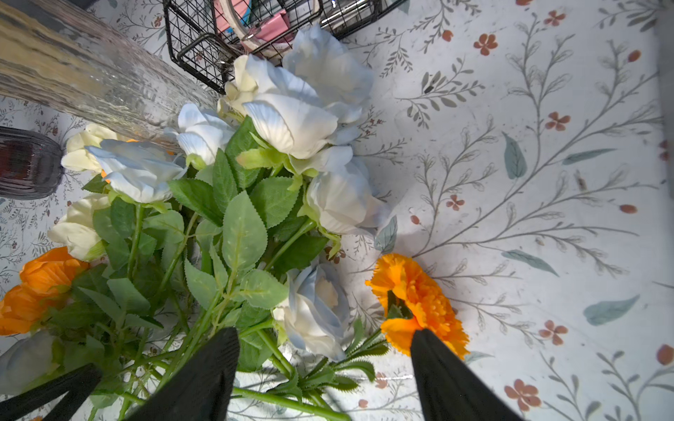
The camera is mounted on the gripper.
**Question:** If the white rose at <139, 167> and the orange marigold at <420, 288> were packed into a tray keeping their left-to-right order from the photo, which end would the white rose at <139, 167> go in, right or left?
**Answer:** Left.

**Question:** If the left and right halves of the photo were swapped, would the white rose at <139, 167> end up in the right half?
**Answer:** Yes.

**Question:** If only the gripper can be moved, which way, left or right, should it go in the camera image to line up with the orange marigold?
**Answer:** Right.

**Question:** Moving your eyes downward from the top of the picture, which do you hit first: the white rose at <139, 167> or the orange marigold?
**Answer:** The white rose.

